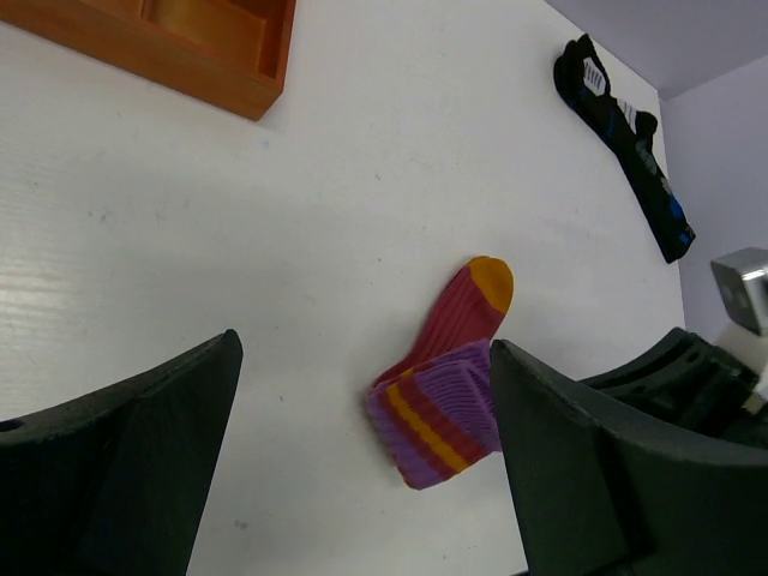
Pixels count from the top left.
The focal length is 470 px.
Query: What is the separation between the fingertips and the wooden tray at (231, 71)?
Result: 9.4 in
